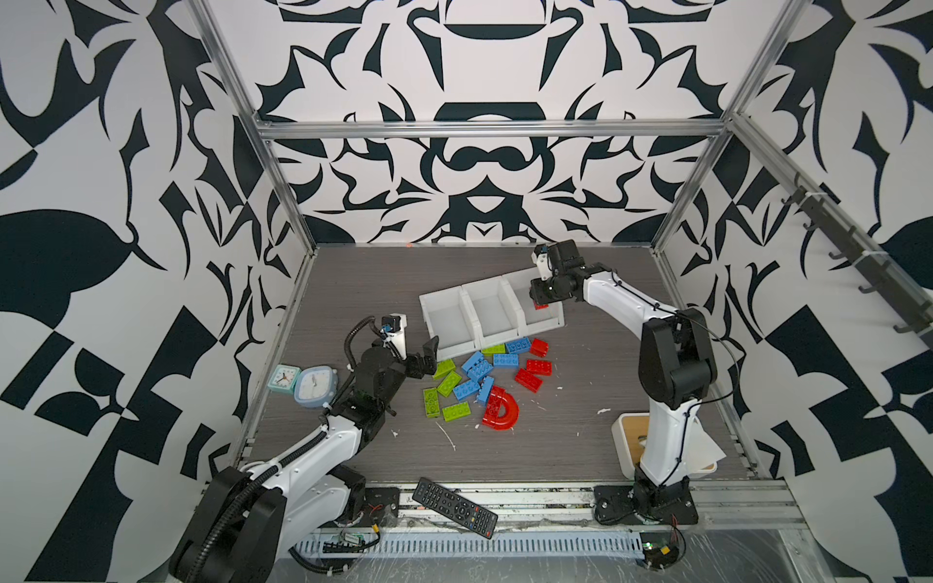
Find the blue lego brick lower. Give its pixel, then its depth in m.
(463, 390), 0.898 m
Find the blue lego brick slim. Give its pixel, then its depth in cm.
(487, 382), 90.4 cm
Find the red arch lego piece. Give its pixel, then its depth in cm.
(501, 411), 88.0 cm
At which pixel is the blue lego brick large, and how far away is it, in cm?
(477, 367), 93.1 cm
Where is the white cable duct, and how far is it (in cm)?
(561, 542), 72.2 cm
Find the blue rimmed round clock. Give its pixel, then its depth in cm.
(315, 386), 89.2 cm
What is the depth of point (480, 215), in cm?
119.1
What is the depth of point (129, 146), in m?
0.61
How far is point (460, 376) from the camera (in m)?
0.94
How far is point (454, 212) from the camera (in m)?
1.18
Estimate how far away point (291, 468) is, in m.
0.48
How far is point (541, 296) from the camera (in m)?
0.90
